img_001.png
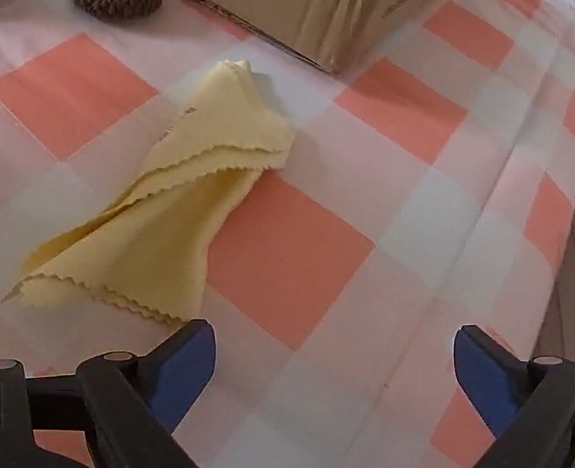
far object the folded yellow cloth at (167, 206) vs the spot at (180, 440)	The folded yellow cloth at (167, 206)
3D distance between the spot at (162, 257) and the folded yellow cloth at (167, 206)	1.7 centimeters
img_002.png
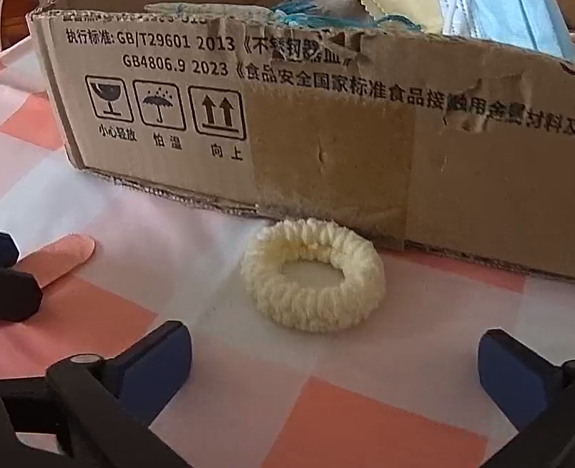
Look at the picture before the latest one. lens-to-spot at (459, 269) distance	21.2 centimeters
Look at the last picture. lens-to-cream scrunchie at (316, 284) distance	17.9 centimeters
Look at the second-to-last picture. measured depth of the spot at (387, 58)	27.8 centimeters
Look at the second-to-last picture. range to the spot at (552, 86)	32.2 centimeters
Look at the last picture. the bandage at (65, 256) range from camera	19.6 centimeters
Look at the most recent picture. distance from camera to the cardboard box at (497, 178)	15.1 centimeters
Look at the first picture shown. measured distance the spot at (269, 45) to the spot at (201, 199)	11.2 centimeters
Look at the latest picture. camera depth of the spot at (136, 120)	19.6 centimeters
